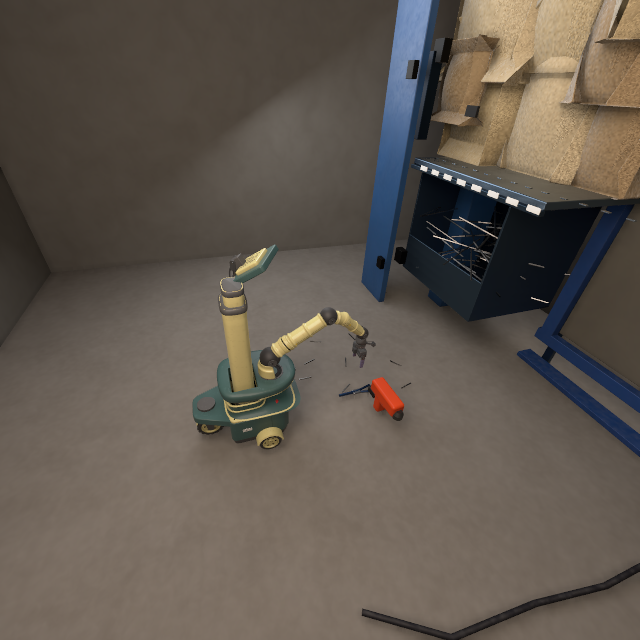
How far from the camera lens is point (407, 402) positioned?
224.7 centimetres

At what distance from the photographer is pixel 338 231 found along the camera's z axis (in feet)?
14.062

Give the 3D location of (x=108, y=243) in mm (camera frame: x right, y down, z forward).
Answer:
(-2255, -816, 3500)

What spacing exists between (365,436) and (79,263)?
349.0cm

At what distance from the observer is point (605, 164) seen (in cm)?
172.2

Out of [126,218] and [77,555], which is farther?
[126,218]

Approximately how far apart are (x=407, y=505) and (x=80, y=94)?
394.7cm

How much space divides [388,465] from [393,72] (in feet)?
9.096

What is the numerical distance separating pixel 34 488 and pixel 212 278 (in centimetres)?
228.8

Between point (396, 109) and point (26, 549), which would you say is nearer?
point (26, 549)

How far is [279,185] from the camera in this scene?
372.3 centimetres

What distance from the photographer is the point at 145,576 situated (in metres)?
1.402

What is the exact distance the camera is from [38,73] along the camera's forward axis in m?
2.638

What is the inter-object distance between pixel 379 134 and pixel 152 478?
3912 millimetres

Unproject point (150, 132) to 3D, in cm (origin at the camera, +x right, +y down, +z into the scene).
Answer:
(-159.1, -175.9, 308.0)

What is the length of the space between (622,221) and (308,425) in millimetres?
2289

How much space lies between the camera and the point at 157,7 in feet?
8.667

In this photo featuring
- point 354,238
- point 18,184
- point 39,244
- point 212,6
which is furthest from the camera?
point 354,238

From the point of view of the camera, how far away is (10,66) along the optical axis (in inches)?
101.16

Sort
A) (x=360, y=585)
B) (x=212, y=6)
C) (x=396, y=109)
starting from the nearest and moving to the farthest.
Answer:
(x=360, y=585) < (x=396, y=109) < (x=212, y=6)

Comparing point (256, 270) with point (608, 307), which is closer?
point (256, 270)

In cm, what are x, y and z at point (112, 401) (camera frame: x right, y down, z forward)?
(-135.5, 53.2, 214.4)

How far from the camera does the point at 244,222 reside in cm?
383.2
